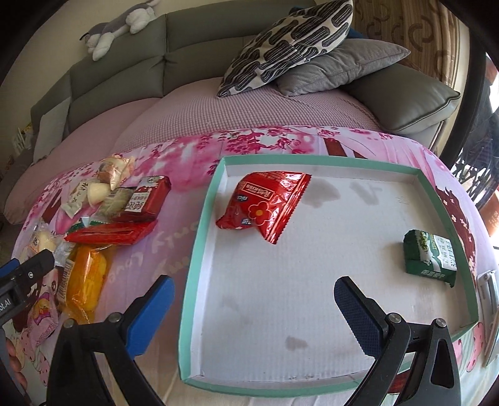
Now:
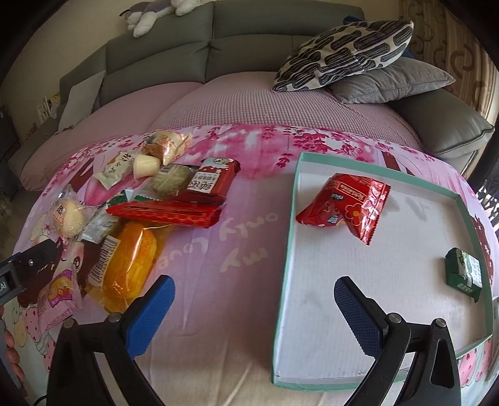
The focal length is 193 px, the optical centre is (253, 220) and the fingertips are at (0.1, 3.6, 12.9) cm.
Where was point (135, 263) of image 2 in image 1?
[87, 279]
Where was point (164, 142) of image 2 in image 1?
[110, 169]
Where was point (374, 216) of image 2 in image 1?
[285, 211]
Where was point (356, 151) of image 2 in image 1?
[293, 143]
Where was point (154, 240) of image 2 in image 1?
[102, 258]
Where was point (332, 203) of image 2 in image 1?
[239, 205]
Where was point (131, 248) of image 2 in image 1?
[83, 267]
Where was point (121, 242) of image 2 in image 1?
[75, 264]
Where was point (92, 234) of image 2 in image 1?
[58, 259]
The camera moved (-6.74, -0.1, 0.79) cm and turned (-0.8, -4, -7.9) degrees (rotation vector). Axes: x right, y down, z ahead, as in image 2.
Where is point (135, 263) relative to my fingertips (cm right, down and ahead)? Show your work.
Match in image 1: (87, 279)
Lens distortion: too large to triangulate
Estimated depth ≈ 14.2 cm
Right of the camera ≈ -10.3 cm
Down from the camera ≈ 3.7 cm
Offset = (right, down, depth) - fingertips = (-10.3, 3.7, 14.2) - (0.1, 3.6, 12.9) = (-10.4, 0.1, 1.3) cm
Between the fingers? no
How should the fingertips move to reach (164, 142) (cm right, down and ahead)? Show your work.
Match in image 1: (110, 169)
Lens distortion: too large to triangulate
Estimated depth ≈ 24.1 cm
Right of the camera ≈ -12.8 cm
Down from the camera ≈ -11.3 cm
Offset = (right, down, depth) - fingertips = (-12.8, -11.3, 24.1) - (0.1, 3.6, 12.9) = (-12.9, -14.9, 11.2) cm
Between the fingers? no
